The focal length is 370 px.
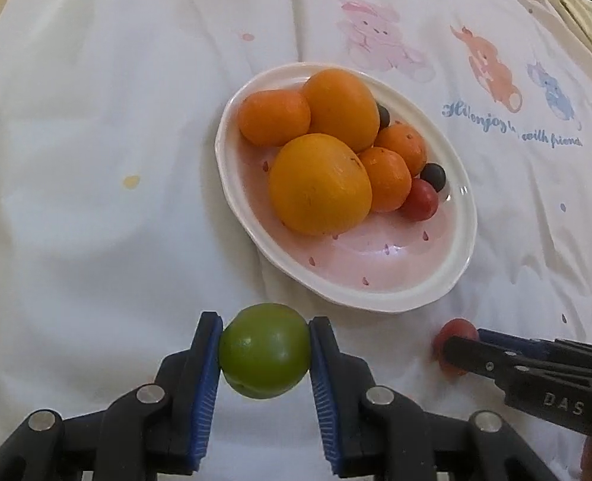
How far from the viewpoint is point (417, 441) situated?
6.5 centimetres

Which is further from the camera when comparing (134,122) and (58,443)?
(134,122)

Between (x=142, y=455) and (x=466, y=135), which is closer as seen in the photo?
(x=142, y=455)

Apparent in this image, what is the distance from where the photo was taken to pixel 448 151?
11.09 inches

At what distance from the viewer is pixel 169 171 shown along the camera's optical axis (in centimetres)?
19.7

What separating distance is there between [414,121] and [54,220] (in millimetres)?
276

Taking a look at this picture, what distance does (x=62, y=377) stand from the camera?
0.139 metres

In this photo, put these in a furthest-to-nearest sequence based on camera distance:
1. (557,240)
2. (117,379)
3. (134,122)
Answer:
1. (557,240)
2. (134,122)
3. (117,379)

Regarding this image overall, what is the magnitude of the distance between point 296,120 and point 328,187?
0.052m

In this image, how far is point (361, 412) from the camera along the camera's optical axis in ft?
0.252

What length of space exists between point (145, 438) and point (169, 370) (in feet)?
0.079

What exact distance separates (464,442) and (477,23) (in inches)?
22.65

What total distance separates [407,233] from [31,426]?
25.1 cm

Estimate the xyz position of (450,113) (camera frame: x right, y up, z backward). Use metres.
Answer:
(0.155, 0.124, -0.324)

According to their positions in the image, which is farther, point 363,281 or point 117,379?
point 363,281

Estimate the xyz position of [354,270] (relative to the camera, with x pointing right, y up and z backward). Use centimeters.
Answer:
(3.7, -1.9, -23.0)

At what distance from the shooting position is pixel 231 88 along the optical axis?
0.802 ft

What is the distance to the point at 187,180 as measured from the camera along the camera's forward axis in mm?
200

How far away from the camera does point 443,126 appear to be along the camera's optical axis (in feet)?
1.030

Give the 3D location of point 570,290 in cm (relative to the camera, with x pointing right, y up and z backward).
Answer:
(28.1, -5.2, -29.2)

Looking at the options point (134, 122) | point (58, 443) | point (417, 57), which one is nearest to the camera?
point (58, 443)

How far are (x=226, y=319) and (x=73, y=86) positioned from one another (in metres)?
0.172

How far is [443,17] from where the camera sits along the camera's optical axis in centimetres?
40.3
